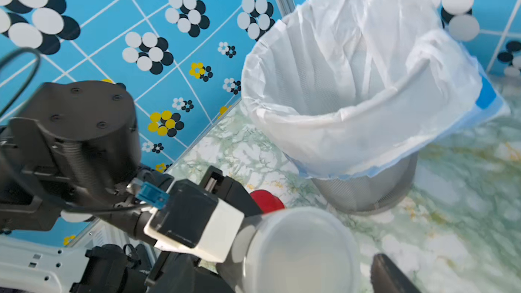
For the next grasp on the white bag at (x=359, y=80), shift left or shift right?
Answer: Right
Depth estimate for the white bag, please.
Answer: 0.429 metres
